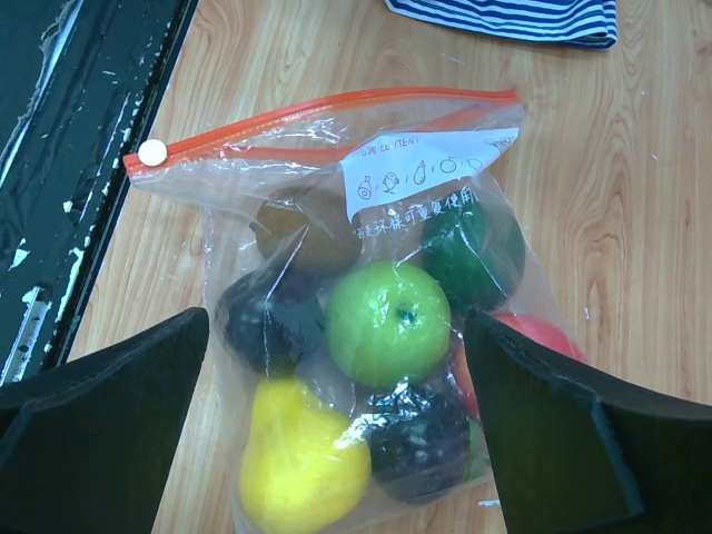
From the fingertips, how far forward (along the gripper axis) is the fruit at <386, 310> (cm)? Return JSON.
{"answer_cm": 5.3}
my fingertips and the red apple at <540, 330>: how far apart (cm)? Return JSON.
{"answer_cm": 16.1}
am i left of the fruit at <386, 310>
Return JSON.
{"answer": true}
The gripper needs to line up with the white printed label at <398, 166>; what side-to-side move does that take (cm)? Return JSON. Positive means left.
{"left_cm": -3.3}
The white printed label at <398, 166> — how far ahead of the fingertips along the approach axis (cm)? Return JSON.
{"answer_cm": 12.0}
